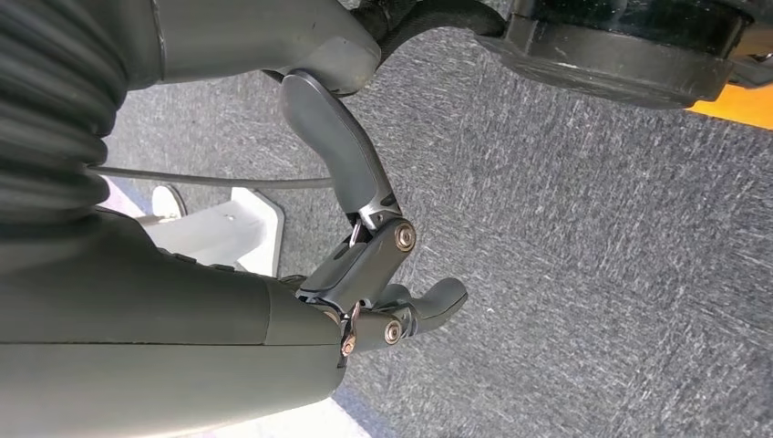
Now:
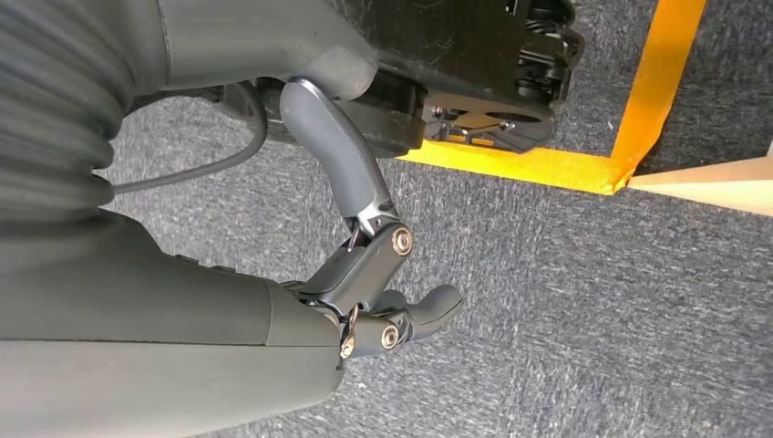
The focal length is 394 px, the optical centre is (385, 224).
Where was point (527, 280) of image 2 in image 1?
[712, 242]
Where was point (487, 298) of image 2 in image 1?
[652, 253]
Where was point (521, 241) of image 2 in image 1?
[717, 196]
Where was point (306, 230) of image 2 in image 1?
[457, 151]
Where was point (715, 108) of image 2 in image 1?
out of view
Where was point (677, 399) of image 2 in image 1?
out of view
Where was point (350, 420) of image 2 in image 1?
[472, 337]
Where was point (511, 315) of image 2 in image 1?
[679, 275]
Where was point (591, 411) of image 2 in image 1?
[756, 397]
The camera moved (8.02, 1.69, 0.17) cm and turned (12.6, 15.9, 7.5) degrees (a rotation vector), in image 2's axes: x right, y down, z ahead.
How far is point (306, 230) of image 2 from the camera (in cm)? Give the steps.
Same point in image 1: (457, 151)
Lens distortion: small
Without the rotation = (457, 151) rotated by (-12.6, -15.9, -7.5) degrees = (342, 238)
Disparity in x = 342 - 306 = 36 px
Pixels from centre = 342 - 385 = -43 px
Depth = (focal length * move right - pixels from centre * move ahead) / disparity = (394 * 8.02 - (-43) * 0.17) / 36 = (3159.88 - (-7.31)) / 36 = 3167.19 / 36 = 88.0 cm
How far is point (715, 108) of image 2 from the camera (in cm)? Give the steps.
Same point in image 1: out of view, so can't triangulate
Estimated depth: about 48.6 cm
